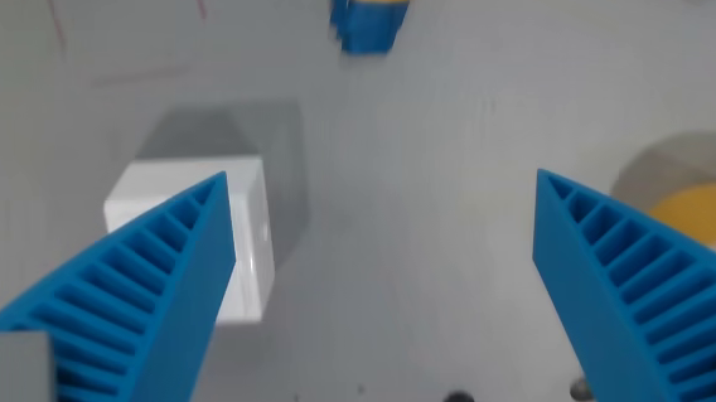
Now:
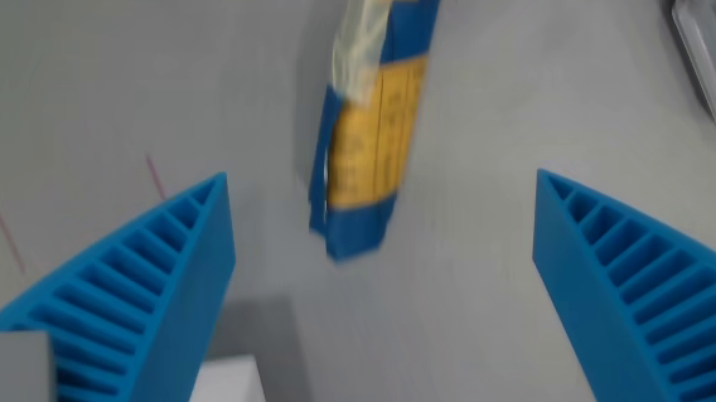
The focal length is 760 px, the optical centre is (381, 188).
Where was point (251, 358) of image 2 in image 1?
[259, 158]
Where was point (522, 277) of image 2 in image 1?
[506, 104]
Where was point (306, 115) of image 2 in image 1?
out of view
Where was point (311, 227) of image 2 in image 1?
[332, 20]
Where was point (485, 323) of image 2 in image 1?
[469, 144]
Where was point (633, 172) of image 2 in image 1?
[612, 13]
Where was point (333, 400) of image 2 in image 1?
[327, 204]
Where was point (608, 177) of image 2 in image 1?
[590, 16]
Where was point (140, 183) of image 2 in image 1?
out of view
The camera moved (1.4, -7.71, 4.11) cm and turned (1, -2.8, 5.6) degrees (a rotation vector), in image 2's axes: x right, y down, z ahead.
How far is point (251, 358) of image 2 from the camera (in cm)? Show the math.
Match in image 1: (259, 158)
Lens distortion: small
Without the rotation = (259, 158) rotated by (-1, 2.8, -5.6) degrees = (295, 182)
Shift in y = 182 − 358 = -176 px
Pixels from centre = 182 − 188 = -6 px
Depth = (focal length × move down − pixels from centre × move ahead) ÷ shift = (760 × (-7.71) − (-6) × 4.11) ÷ (-176) = (-5859.6 − (-24.66)) ÷ (-176) = -5834.94 ÷ (-176) = 33.2 cm
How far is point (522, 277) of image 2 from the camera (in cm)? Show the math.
Match in image 1: (506, 104)
Lens distortion: small
Without the rotation = (506, 104) rotated by (-1, 2.8, -5.6) degrees = (536, 103)
Shift in y = 103 − 277 = -174 px
Pixels from centre = 103 − 188 = -85 px
Depth = (focal length × move down − pixels from centre × move ahead) ÷ shift = (760 × (-7.71) − (-85) × 4.11) ÷ (-174) = (-5859.6 − (-349.35)) ÷ (-174) = -5510.25 ÷ (-174) = 31.7 cm
